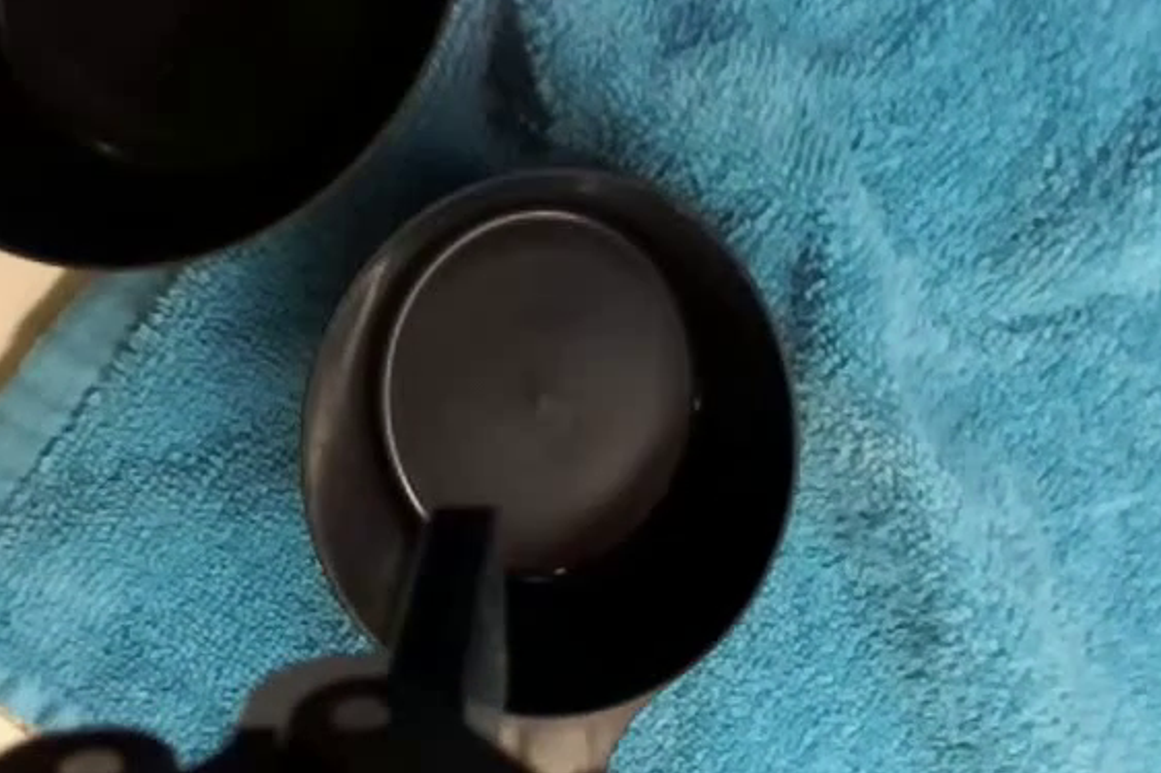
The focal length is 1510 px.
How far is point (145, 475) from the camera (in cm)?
27.7
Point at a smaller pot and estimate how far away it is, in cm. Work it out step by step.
Pixel: (549, 388)
Edges: (356, 281), (748, 602)
Apparent size = √((748 − 356)² + (602 − 281)²) = 507 px
Actual size ≈ 8.8 cm
Distance = focal length × actual size / apparent size = 1510 × 8.8 / 507 = 26.2 cm
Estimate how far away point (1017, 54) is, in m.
0.28
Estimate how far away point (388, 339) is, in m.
0.27
